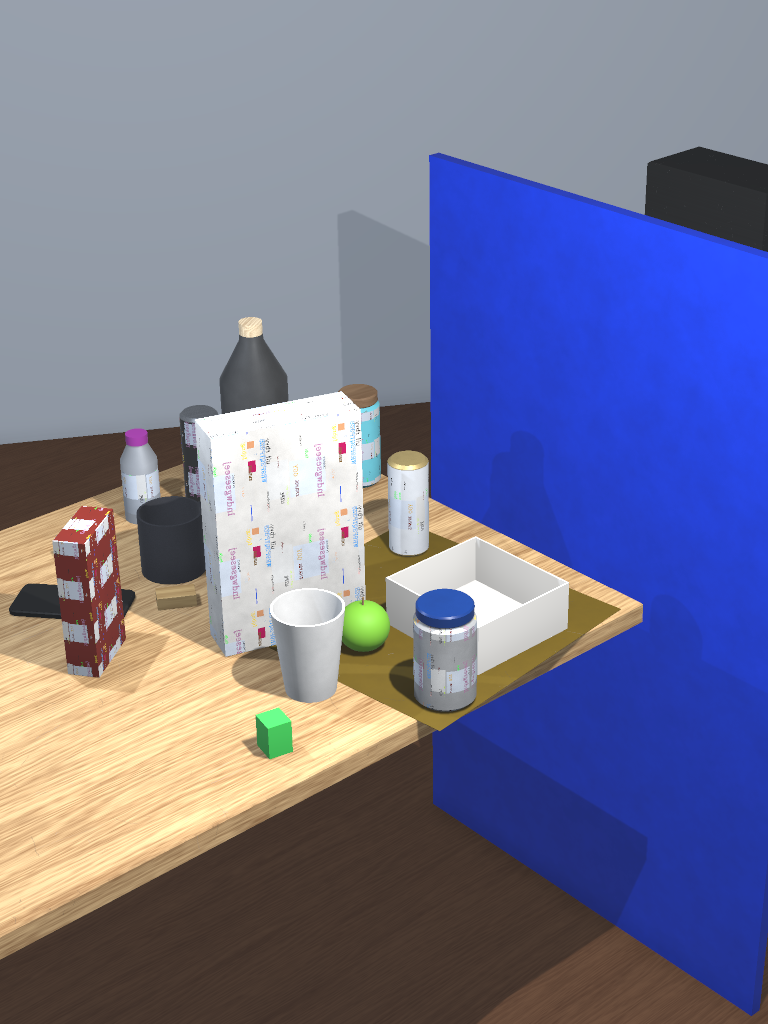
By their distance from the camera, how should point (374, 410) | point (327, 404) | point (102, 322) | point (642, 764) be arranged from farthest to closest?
point (102, 322) → point (642, 764) → point (374, 410) → point (327, 404)

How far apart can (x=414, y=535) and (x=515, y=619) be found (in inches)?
10.66

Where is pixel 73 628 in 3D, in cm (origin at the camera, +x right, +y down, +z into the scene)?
(-36.3, 13.6, 208.3)

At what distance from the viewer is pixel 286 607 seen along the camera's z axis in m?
2.061

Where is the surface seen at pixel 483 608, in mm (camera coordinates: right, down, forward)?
(124, 120, 2227)

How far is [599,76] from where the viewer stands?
460.1 centimetres

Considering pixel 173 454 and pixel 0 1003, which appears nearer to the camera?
pixel 0 1003

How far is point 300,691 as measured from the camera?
2046 millimetres

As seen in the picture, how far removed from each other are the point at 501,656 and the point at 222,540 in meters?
0.358

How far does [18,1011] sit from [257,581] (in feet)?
3.675

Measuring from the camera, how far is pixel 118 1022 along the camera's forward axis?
2831 mm

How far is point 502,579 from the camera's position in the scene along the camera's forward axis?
7.377 feet

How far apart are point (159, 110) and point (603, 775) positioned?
7.436 ft

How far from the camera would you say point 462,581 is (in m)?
2.274

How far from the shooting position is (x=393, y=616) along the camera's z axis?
2190 millimetres

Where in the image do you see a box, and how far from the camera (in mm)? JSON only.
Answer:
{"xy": [89, 590], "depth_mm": 2052}

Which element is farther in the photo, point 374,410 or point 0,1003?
point 0,1003

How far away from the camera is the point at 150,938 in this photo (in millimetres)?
3004
